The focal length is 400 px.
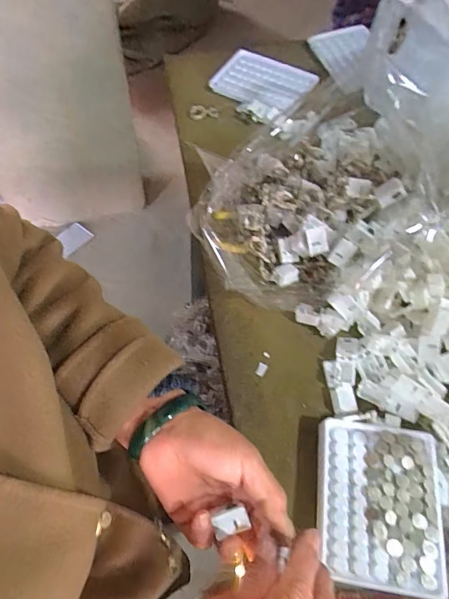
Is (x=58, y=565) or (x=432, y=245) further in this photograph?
(x=432, y=245)

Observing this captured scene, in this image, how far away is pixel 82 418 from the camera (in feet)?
0.907

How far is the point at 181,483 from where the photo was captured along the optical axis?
282mm

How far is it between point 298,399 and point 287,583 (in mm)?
191

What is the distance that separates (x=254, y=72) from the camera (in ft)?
2.063

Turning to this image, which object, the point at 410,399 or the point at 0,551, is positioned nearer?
the point at 0,551

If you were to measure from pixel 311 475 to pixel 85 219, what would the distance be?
3.842ft

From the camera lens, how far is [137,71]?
166.5 cm

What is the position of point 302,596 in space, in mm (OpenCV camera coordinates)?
(45, 173, 217)

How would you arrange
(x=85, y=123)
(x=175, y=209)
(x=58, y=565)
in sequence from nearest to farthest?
(x=58, y=565) → (x=85, y=123) → (x=175, y=209)

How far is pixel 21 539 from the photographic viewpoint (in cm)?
18.9

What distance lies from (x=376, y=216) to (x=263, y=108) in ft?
0.725

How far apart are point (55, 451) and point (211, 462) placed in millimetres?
105

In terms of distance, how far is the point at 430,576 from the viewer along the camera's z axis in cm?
30.2

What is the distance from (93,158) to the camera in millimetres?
1164

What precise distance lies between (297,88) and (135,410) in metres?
0.527

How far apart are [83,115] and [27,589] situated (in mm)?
1094

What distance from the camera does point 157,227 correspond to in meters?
1.398

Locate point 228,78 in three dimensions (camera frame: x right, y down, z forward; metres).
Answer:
(-0.001, -0.304, 0.628)

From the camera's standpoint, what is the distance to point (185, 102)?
614 mm

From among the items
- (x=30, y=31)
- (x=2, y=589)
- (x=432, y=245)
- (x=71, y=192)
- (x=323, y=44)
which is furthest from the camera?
(x=71, y=192)

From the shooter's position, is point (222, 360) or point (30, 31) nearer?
point (222, 360)

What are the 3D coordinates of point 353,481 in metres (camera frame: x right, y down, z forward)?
(0.109, 0.157, 0.340)
